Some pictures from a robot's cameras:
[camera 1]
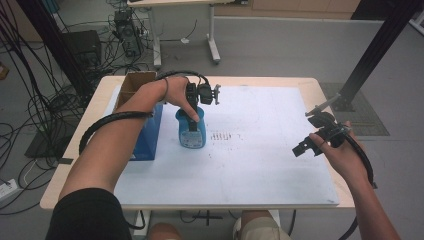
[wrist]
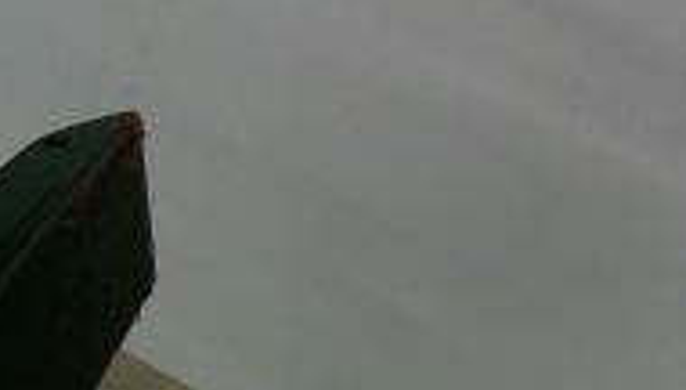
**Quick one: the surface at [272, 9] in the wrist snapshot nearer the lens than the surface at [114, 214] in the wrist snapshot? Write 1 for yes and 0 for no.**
0

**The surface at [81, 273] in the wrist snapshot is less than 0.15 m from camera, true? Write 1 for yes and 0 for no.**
1

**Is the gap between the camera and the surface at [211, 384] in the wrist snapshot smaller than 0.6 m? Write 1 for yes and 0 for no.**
1

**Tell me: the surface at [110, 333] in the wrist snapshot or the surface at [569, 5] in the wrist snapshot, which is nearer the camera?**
The surface at [110, 333] in the wrist snapshot sits closer.

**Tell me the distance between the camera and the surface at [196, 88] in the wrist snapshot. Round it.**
Estimated at 0.23 m.

